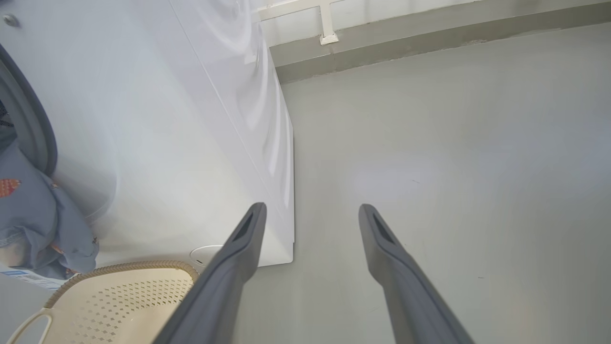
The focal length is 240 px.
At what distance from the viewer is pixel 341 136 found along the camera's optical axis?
63.3 cm

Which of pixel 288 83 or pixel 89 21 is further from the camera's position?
pixel 288 83

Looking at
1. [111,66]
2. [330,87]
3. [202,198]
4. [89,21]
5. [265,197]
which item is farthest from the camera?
[330,87]

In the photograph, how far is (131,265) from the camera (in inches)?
13.72

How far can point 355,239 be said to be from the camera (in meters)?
0.435

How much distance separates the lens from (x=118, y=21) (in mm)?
133

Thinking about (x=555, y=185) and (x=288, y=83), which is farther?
(x=288, y=83)

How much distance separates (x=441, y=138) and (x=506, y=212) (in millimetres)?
212

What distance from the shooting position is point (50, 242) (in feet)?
0.812

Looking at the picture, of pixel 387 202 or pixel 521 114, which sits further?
pixel 521 114

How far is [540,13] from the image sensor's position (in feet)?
2.362

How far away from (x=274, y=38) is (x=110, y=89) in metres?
0.887

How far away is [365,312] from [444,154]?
37.0 centimetres

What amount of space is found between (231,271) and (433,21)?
1054mm

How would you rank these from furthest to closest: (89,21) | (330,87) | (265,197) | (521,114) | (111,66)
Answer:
(330,87) > (521,114) > (265,197) > (111,66) > (89,21)

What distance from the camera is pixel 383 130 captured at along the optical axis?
612 millimetres

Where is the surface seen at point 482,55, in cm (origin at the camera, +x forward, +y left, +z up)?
(73.3, -56.7, 37.5)

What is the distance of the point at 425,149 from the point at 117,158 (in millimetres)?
558

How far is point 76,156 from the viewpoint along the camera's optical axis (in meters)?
0.234

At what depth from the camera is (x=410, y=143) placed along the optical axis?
56.2 cm

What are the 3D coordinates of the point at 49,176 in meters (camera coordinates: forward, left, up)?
(0.254, 0.295, -0.005)

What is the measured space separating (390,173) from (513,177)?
228mm

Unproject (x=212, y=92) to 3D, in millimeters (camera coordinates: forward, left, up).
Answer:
(209, 84, 71)
